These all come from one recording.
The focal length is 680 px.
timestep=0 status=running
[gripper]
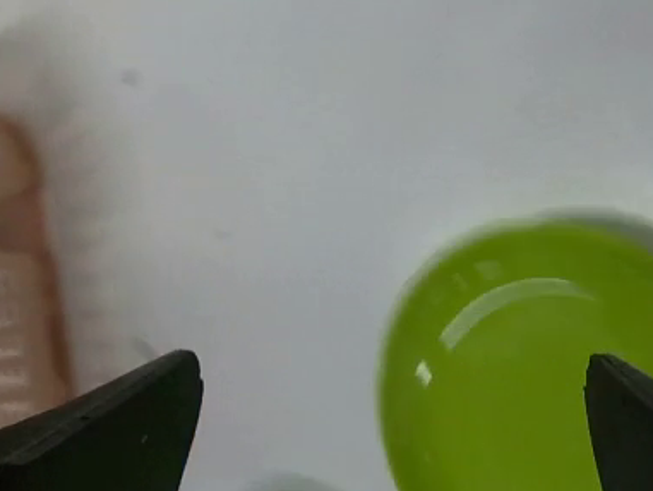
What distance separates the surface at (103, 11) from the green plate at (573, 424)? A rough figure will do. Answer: That's roughly 366 millimetres.
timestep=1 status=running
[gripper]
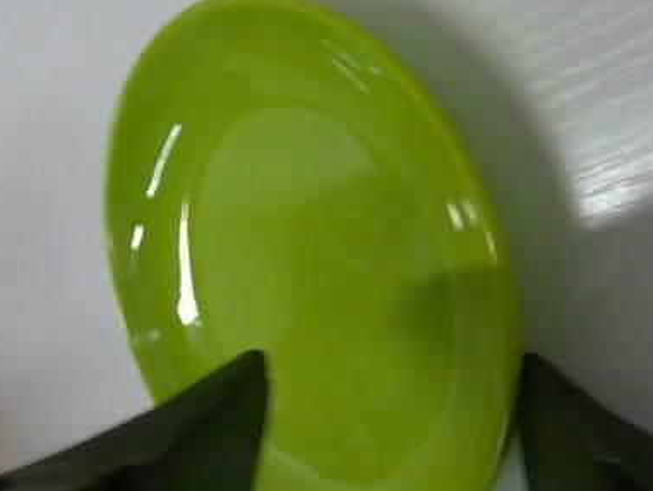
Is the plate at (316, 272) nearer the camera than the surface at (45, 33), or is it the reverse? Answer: Going with the plate at (316, 272).
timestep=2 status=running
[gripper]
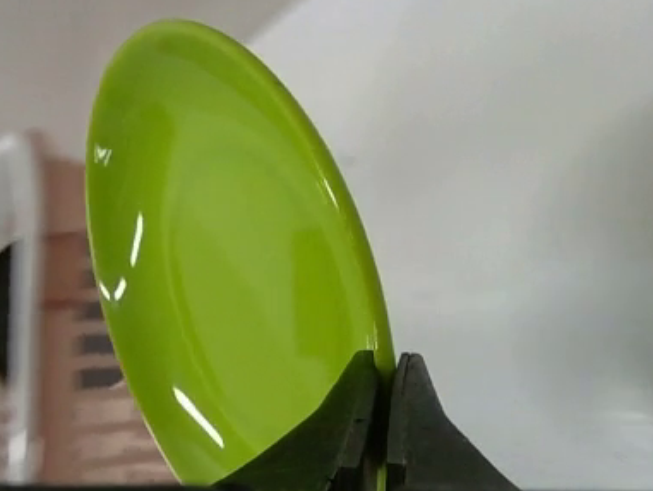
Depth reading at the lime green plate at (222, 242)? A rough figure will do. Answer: 206 millimetres from the camera.
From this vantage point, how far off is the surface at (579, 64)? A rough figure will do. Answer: The depth is 301 millimetres.
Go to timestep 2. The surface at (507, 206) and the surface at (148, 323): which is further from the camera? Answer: That's the surface at (507, 206).
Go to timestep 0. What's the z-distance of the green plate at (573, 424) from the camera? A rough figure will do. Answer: The green plate at (573, 424) sits about 225 millimetres away.
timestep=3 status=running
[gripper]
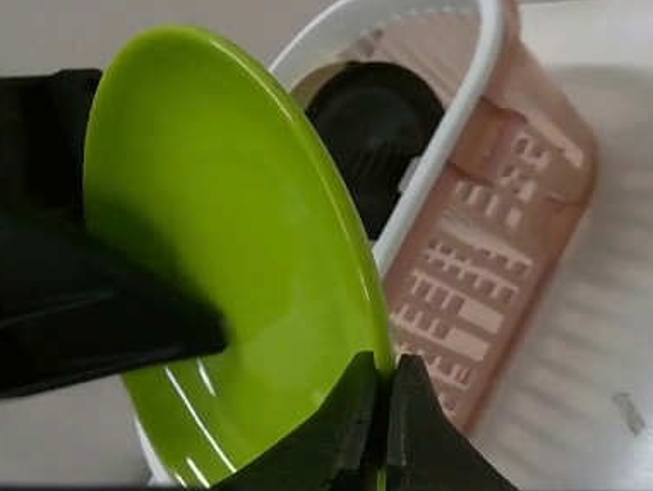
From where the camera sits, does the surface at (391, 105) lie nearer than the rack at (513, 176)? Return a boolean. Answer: False
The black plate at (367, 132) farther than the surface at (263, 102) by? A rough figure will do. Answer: 417 millimetres behind.
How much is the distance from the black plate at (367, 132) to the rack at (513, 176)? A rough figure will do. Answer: About 178 millimetres.
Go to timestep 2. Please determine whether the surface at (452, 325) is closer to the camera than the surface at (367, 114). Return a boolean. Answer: True
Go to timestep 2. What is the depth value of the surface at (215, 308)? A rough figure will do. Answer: 216 millimetres, roughly.
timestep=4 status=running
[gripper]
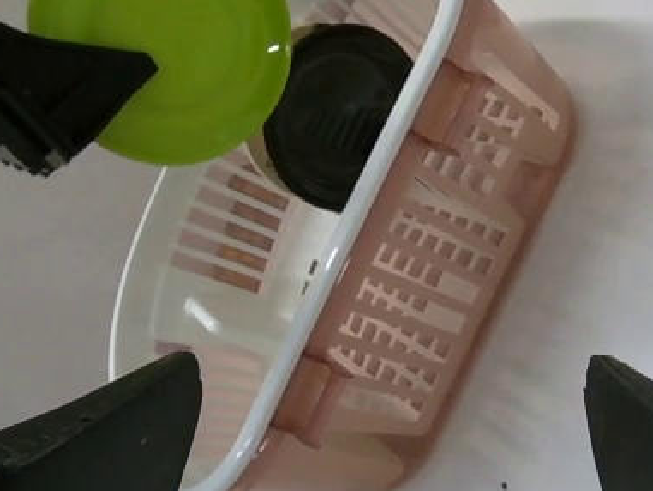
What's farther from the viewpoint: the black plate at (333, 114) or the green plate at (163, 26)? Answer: The black plate lies farther out.
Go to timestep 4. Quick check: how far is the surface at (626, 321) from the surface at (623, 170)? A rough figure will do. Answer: That's roughly 106 millimetres.
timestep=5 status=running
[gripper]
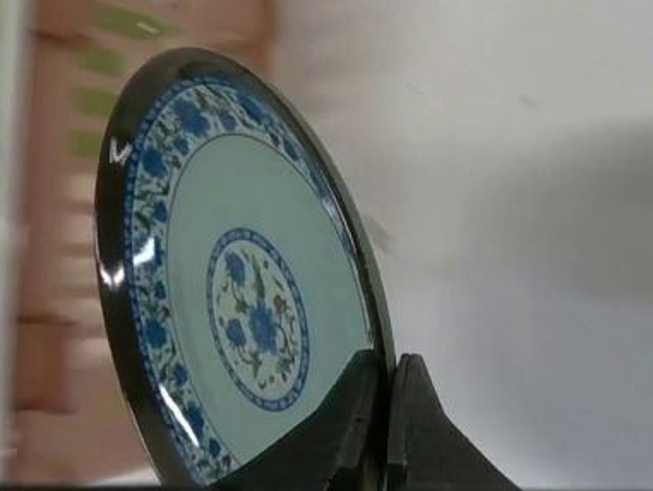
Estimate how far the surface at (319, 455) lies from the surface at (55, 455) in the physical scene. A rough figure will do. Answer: The distance is about 313 millimetres.
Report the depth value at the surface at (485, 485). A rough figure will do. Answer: It's roughly 74 millimetres from the lens.
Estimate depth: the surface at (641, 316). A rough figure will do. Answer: The depth is 257 millimetres.
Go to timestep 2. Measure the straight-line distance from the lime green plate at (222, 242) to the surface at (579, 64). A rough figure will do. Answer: That's roughly 194 millimetres.
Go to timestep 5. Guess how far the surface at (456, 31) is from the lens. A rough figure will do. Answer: Looks like 341 millimetres.
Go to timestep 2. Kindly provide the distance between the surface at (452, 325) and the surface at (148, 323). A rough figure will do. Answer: Somewhere around 171 millimetres.
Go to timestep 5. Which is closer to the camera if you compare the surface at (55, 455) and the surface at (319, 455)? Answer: It's the surface at (319, 455).
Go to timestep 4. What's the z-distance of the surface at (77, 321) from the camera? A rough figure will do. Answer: Maybe 807 millimetres.
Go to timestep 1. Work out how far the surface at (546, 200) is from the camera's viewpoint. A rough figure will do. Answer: The surface at (546, 200) sits about 131 millimetres away.
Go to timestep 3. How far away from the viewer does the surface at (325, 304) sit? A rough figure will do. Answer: Its depth is about 174 millimetres.
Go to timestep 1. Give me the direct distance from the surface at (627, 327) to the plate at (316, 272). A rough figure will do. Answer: I get 81 millimetres.
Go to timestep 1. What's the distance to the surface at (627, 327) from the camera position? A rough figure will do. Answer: 124 millimetres.
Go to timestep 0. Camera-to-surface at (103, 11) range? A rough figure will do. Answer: Approximately 434 millimetres.
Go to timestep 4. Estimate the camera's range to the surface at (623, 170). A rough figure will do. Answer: 430 millimetres.
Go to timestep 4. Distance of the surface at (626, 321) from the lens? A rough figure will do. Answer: Depth: 388 millimetres.
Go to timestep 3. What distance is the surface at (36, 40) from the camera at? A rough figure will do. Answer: About 725 millimetres from the camera.
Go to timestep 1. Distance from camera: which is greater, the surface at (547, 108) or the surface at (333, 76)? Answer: The surface at (333, 76) lies farther out.
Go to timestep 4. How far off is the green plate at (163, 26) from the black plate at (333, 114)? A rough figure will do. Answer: Around 168 millimetres.
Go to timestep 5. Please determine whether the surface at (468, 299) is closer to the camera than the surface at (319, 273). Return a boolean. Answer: False
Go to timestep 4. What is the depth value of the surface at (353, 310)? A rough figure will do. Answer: The camera is 383 millimetres from the surface at (353, 310).
